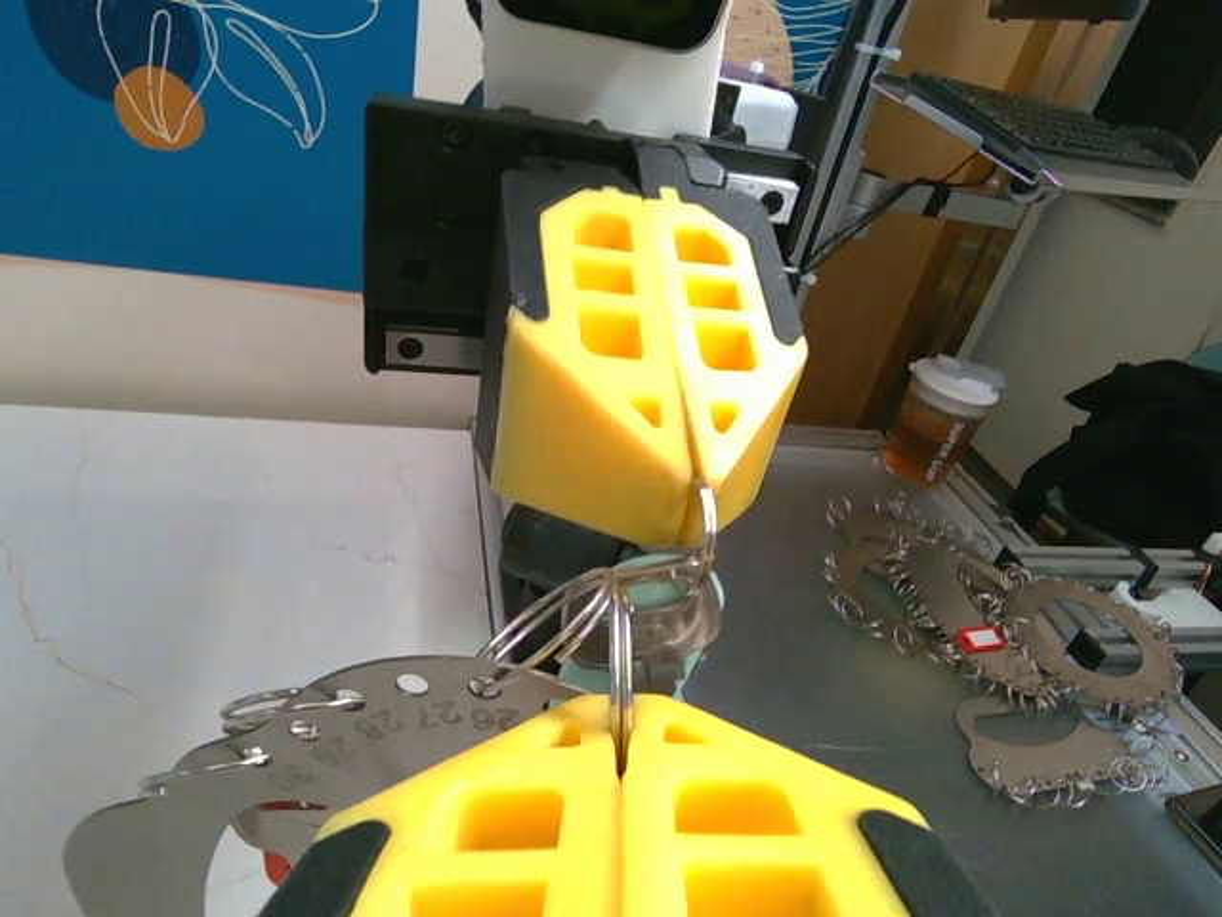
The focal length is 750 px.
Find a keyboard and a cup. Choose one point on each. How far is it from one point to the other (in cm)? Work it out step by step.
Keyboard: at (1051, 128), depth ≈ 63.1 cm
Cup: at (951, 392), depth ≈ 78.9 cm
Gap across the image ≈ 21.1 cm
Depth gap = 78.9 - 63.1 = 15.8 cm
Total distance = √(gap across the image² + depth gap²) = √(21.1² + 15.8²) = 26.4 cm
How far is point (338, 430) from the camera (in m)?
0.717
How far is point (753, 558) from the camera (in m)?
0.682
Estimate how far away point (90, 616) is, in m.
0.491
